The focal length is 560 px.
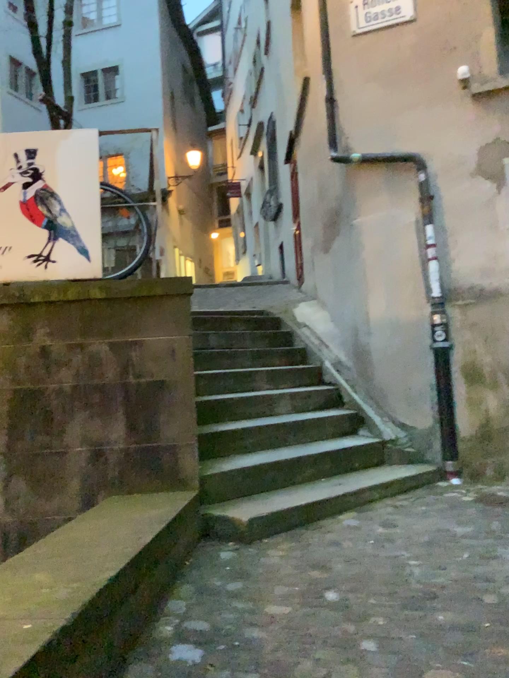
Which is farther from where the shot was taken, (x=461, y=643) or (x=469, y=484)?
(x=469, y=484)

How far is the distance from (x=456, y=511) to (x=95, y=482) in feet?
6.64

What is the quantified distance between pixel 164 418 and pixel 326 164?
2895 millimetres

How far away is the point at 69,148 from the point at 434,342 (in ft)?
9.19

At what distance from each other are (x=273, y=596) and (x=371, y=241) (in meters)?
2.98

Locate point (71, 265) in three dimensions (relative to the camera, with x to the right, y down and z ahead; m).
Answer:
(-1.05, -0.38, 3.21)

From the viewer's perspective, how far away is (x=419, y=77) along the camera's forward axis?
14.3ft

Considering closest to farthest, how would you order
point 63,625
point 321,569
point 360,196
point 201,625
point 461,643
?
point 63,625, point 461,643, point 201,625, point 321,569, point 360,196

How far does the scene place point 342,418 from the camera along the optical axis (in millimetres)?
4219

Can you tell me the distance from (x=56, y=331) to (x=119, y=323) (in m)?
0.36

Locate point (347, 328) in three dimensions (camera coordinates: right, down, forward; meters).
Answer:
(0.83, -0.03, 4.91)

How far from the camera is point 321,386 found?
15.3 ft

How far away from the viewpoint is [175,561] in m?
2.56

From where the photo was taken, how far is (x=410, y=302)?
14.0 ft

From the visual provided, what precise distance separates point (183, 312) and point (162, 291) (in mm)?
167

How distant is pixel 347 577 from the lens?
95.0 inches

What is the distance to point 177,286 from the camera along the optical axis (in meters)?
3.15

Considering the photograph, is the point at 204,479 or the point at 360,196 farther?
the point at 360,196

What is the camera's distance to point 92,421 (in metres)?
3.09

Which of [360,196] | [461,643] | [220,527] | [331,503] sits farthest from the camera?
[360,196]

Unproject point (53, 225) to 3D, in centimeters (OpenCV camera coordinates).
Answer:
(-115, -61, 321)

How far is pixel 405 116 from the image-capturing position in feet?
14.4
